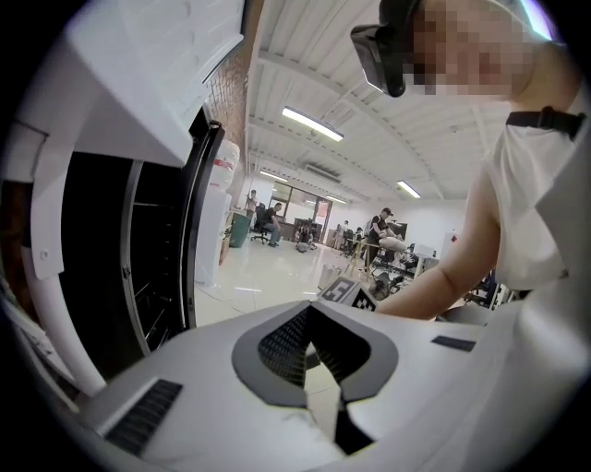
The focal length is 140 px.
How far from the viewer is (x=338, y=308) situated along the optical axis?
92 mm

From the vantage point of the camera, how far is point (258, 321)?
0.239 feet

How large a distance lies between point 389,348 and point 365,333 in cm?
1.5

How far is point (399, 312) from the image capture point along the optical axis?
0.232 m

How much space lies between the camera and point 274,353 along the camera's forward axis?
63mm

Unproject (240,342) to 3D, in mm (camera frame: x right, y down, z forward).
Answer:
(-31, 50, 52)

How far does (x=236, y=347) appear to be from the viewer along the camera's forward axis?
49 mm

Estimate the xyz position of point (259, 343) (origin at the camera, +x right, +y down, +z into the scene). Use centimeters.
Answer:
(-2.2, 5.2, 5.5)

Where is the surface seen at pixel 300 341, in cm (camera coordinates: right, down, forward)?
(-0.5, 7.6, 8.5)

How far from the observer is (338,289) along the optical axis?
224 mm

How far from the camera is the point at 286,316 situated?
0.081 metres

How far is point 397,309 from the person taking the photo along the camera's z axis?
236 mm

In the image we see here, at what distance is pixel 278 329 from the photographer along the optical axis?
0.069 meters
